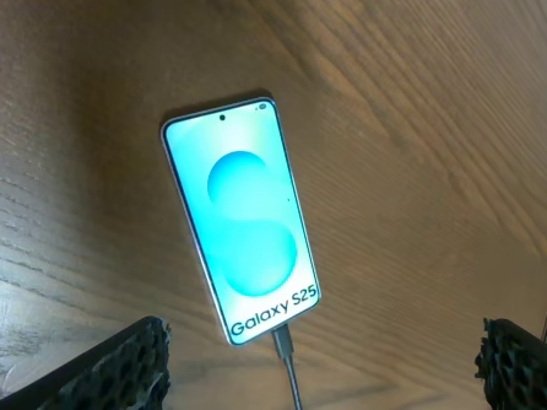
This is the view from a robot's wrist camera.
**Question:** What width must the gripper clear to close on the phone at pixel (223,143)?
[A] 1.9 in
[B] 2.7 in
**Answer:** [B] 2.7 in

